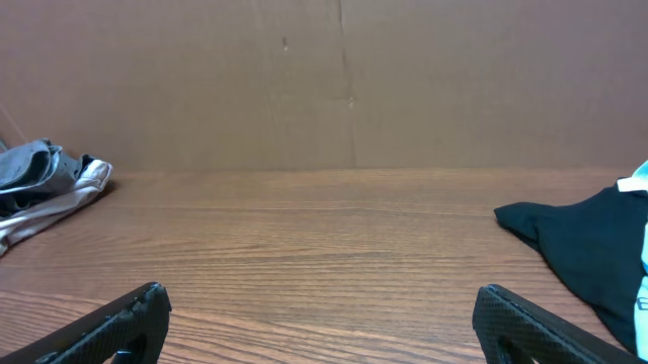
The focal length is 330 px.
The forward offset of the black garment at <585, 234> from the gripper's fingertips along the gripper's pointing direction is 22.7 centimeters.
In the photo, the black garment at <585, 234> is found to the right of the gripper.
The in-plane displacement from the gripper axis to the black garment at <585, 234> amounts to 28.5 centimeters right and 12.8 centimeters down.
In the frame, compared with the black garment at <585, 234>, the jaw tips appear lower.
